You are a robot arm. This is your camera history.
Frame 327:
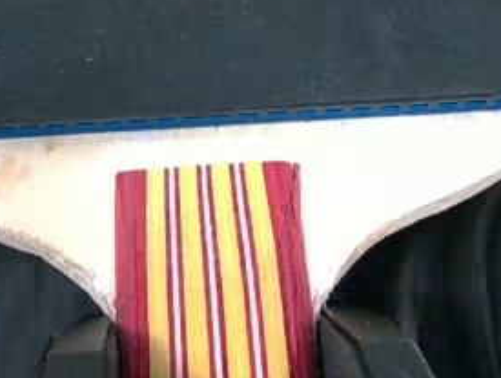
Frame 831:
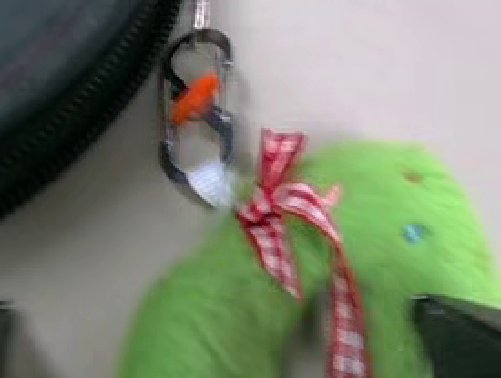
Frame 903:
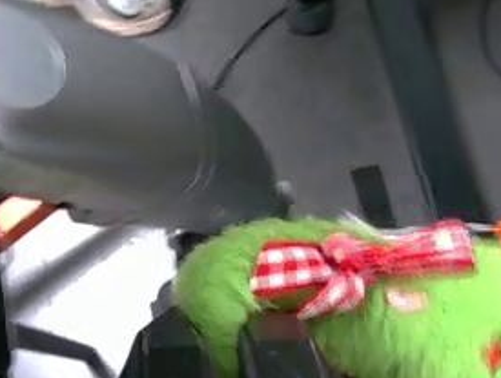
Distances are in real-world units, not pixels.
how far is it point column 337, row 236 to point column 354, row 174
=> 92.3 cm
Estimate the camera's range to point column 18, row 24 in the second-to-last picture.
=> 10.3 cm
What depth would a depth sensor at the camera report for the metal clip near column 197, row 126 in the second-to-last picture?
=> 12.5 cm
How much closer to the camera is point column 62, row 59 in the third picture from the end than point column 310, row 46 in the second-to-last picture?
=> 3.3 cm
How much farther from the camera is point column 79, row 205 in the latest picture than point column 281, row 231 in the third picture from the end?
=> 21.7 cm
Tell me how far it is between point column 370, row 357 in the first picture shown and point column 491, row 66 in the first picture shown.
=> 6.0 cm
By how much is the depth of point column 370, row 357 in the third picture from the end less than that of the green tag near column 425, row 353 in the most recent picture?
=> 2.5 cm
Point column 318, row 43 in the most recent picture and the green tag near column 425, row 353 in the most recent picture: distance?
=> 102.8 cm
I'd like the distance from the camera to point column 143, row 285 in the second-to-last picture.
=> 11.6 cm
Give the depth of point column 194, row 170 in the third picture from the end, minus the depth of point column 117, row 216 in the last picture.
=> -23.7 cm
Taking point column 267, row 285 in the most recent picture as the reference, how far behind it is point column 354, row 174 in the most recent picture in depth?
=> 92.4 cm
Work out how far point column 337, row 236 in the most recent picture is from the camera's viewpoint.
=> 10.7 cm
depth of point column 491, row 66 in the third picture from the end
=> 11.7 cm
